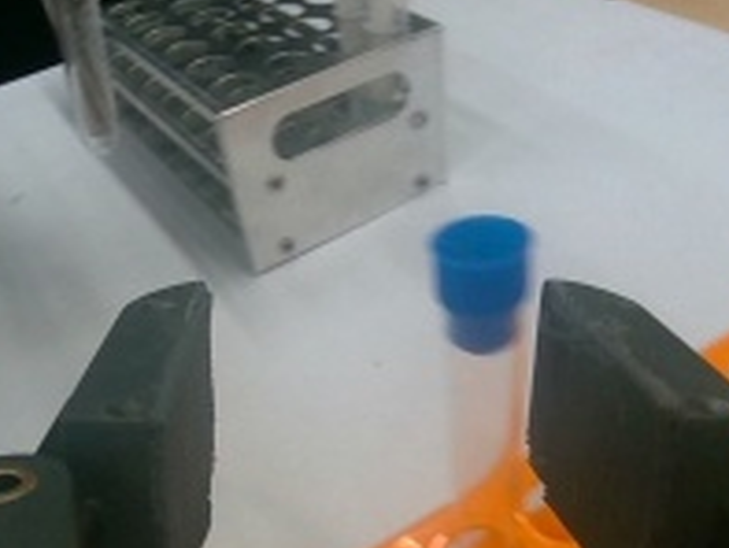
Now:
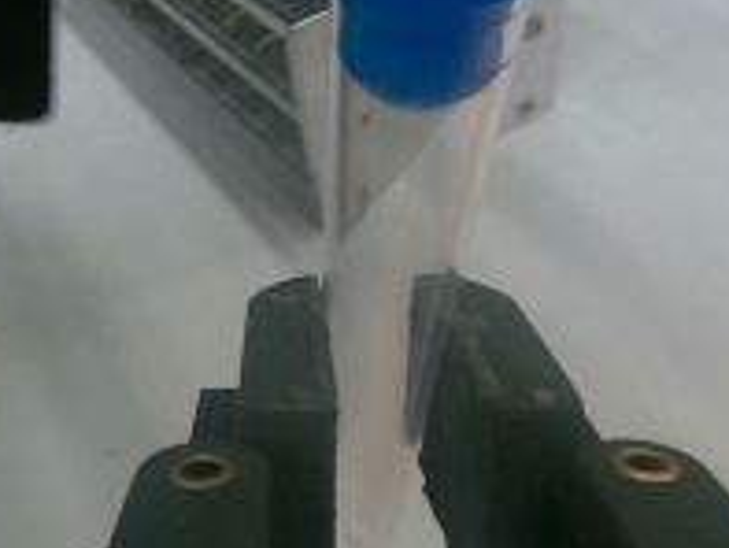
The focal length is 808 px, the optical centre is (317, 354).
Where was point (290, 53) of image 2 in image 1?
[220, 135]
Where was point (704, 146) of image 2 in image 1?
[560, 213]
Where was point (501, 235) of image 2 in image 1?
[393, 279]
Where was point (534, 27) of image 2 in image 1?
[420, 120]
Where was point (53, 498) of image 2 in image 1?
hidden
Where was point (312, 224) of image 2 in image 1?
[244, 269]
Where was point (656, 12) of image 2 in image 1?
[538, 114]
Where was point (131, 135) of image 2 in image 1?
[112, 206]
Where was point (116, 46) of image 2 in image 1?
[107, 139]
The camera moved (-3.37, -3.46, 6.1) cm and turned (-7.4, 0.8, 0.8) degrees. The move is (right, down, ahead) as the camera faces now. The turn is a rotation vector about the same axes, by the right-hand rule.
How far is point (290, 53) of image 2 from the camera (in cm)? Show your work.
Match in image 1: (220, 135)
Lens distortion: small
Corrected for the turn = (220, 135) rotated by (7.4, -0.8, -0.8) degrees = (200, 19)
Shift in x = 200 − 290 = -90 px
Pixels from centre = 200 − 317 = -117 px
Depth = (focal length × move right − pixels from centre × move ahead) ÷ shift = (808 × (-3.37) − (-117) × 6.1) ÷ (-90) = (-2722.96 − (-713.7)) ÷ (-90) = -2009.26 ÷ (-90) = 22.3 cm
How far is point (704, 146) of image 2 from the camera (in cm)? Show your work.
Match in image 1: (560, 213)
Lens distortion: small
Corrected for the turn = (560, 213) rotated by (7.4, -0.8, -0.8) degrees = (552, 100)
Shift in x = 552 − 704 = -152 px
Pixels from centre = 552 − 317 = 235 px
Depth = (focal length × move right − pixels from centre × move ahead) ÷ shift = (808 × (-3.37) − 235 × 6.1) ÷ (-152) = (-2722.96 − 1433.5) ÷ (-152) = -4156.46 ÷ (-152) = 27.3 cm
